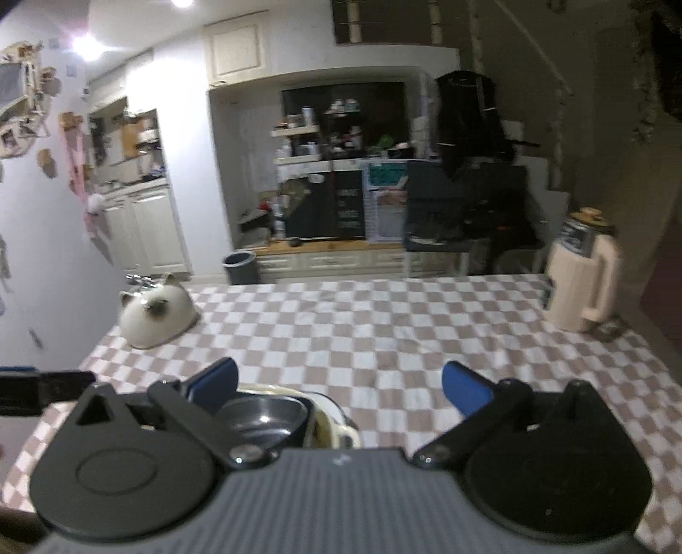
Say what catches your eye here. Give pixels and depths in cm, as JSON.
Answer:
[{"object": "steel bowl", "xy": [262, 416], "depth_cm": 33.6}]

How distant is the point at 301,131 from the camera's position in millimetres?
1985

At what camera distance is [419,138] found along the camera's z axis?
196.9 cm

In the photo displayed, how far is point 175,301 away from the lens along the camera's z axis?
23.77 inches

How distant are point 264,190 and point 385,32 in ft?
5.27

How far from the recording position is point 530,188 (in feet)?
6.28

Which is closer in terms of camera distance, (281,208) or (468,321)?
(468,321)

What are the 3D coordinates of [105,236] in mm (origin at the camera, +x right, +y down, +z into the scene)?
(-1028, -229, 1076)

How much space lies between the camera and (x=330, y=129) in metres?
2.03

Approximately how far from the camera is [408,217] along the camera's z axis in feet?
6.55

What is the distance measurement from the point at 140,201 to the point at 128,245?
477 mm

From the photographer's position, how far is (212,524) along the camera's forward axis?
3.6 cm

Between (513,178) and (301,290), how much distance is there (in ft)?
6.12

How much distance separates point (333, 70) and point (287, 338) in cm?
189.3

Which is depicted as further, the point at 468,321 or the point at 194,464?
the point at 468,321

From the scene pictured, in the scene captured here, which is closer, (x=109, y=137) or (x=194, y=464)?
(x=194, y=464)

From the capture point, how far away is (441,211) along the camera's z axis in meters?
1.91

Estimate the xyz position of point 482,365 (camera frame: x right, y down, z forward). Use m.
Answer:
(0.226, 0.123, 0.467)
